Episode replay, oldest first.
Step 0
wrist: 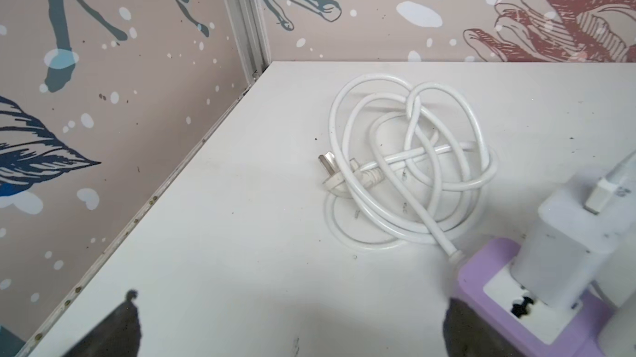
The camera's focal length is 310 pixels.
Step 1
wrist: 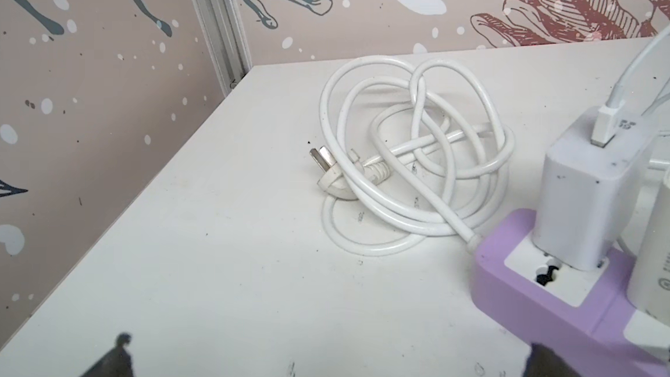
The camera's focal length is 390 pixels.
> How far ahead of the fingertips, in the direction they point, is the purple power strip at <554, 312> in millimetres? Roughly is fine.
54 millimeters
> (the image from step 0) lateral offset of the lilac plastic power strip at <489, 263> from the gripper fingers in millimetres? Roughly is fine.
118 millimeters right
